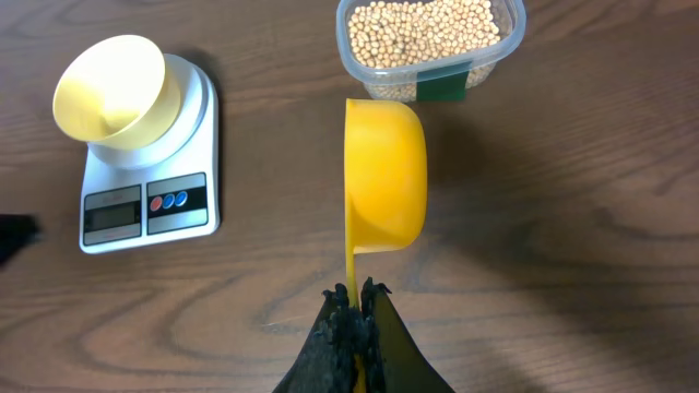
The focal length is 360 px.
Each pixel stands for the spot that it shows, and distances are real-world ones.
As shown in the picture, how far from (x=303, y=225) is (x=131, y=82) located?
0.239 m

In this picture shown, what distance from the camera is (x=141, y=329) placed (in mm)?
335

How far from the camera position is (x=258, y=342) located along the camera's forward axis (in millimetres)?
311

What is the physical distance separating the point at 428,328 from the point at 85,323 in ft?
1.084

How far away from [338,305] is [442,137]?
0.292 meters

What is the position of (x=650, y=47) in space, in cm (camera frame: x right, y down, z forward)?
(29.4, -14.3, 33.9)

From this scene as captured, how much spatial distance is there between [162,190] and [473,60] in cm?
31.7

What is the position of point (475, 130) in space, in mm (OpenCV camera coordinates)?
(125, -63, 343)

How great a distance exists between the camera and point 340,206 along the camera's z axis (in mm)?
341

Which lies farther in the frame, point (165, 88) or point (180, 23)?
point (180, 23)

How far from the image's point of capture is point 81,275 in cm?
36.6

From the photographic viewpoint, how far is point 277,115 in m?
0.391

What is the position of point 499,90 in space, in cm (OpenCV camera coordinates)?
(15.4, -10.5, 35.3)

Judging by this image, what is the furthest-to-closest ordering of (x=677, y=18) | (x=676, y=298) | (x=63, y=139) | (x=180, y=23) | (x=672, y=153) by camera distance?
(x=180, y=23)
(x=63, y=139)
(x=677, y=18)
(x=672, y=153)
(x=676, y=298)

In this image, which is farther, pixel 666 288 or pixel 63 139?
pixel 63 139

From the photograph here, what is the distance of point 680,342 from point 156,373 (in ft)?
1.388

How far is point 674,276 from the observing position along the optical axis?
0.271m

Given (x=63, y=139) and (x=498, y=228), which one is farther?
(x=63, y=139)

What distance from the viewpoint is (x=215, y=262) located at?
34.4cm

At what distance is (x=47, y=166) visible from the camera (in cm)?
42.5

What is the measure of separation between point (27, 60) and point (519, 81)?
0.647 m

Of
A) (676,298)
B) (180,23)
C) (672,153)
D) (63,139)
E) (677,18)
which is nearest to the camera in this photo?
(676,298)

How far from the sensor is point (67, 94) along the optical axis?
0.348 metres
